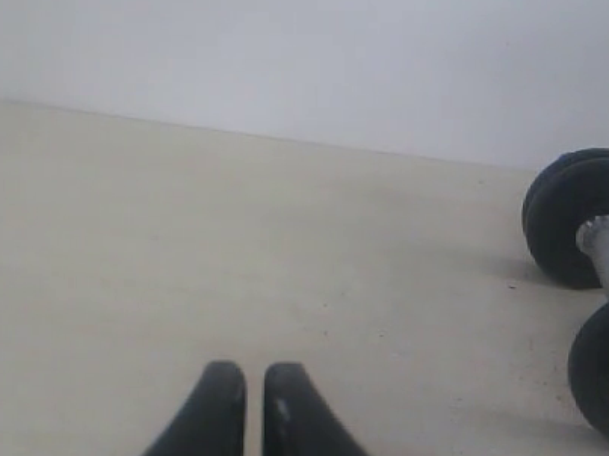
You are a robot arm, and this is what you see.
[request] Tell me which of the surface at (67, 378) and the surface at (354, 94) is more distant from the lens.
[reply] The surface at (354, 94).
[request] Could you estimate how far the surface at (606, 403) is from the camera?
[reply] 0.377 m.
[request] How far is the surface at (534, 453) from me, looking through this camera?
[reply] 0.373 m.
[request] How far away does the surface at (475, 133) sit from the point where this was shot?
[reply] 0.657 m.
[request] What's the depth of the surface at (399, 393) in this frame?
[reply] 0.398 m.
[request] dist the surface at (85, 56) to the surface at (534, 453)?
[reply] 0.460 m.
